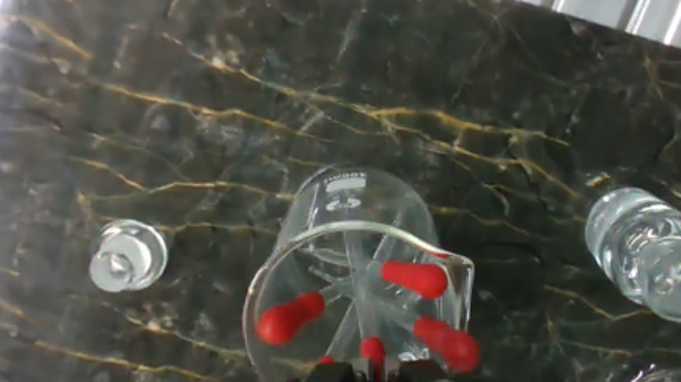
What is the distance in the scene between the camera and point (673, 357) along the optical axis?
38.6cm

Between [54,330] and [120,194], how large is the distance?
3.42 inches

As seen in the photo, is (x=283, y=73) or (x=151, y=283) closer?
(x=283, y=73)

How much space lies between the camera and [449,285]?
28.3cm

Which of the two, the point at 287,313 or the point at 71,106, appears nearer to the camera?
the point at 287,313

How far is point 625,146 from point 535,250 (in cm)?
7.1

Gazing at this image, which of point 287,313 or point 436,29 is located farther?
point 436,29

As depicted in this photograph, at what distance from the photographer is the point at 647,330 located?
383 millimetres

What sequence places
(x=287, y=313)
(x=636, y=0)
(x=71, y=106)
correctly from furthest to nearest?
(x=71, y=106), (x=636, y=0), (x=287, y=313)

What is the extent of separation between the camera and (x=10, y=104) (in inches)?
14.43

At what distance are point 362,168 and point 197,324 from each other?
0.410ft

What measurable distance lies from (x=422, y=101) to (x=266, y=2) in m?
0.091

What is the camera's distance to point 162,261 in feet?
1.251

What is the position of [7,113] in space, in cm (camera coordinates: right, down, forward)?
(-16.6, -3.9, 36.8)

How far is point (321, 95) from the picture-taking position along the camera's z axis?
358mm

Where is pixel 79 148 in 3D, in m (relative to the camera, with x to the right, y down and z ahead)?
(-0.132, -0.022, 0.371)

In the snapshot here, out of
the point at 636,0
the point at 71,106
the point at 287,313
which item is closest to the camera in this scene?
the point at 287,313

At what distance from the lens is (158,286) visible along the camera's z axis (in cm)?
38.8

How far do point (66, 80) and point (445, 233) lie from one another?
0.206 metres

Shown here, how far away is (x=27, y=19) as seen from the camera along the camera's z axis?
0.355 meters

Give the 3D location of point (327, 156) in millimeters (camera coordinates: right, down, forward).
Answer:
(-6, -18, 366)

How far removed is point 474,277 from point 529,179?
6.0cm

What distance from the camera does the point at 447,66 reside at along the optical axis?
1.154ft
